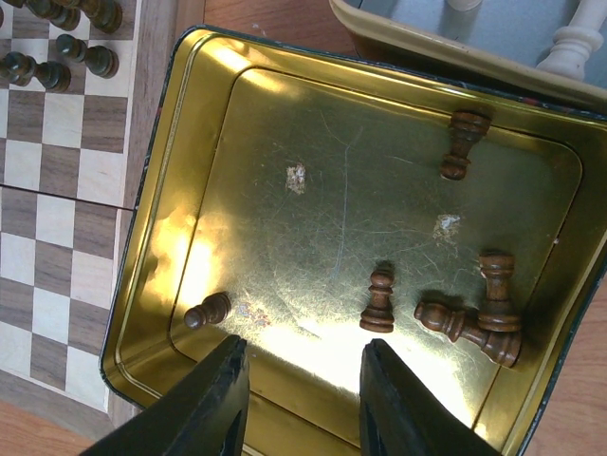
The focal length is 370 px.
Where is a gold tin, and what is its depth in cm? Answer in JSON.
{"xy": [258, 114], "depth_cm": 19.4}
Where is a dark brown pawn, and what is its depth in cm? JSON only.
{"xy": [500, 346], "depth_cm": 14.9}
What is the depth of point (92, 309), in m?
0.213
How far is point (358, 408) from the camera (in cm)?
18.7
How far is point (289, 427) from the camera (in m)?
0.190
